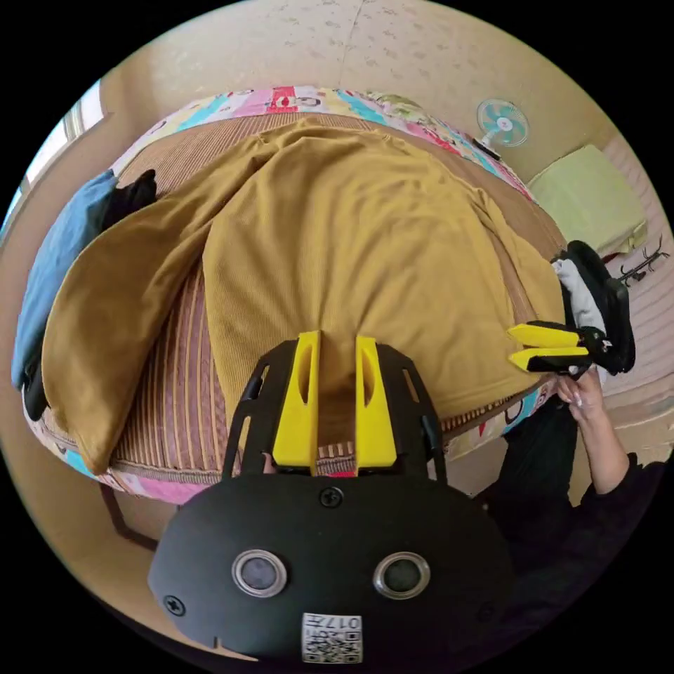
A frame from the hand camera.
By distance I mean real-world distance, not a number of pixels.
**I'd like to know the distance between point (176, 240) and point (217, 408). Reply in plain English.**
Taking depth into account, point (176, 240) and point (217, 408) are 192 mm apart.

**Depth to point (437, 500), please. Reply in plain English.**
The range from the camera to point (437, 500) is 43 mm.

**Which one is more distant from the lens: point (183, 420) or point (176, 240)? Reply in plain English.**
Of the two, point (183, 420) and point (176, 240), the farther is point (176, 240).

**In this picture, how far from the camera is point (220, 470)? Reply in plain English.**
Seen from the camera, point (220, 470) lies at a depth of 121 mm.

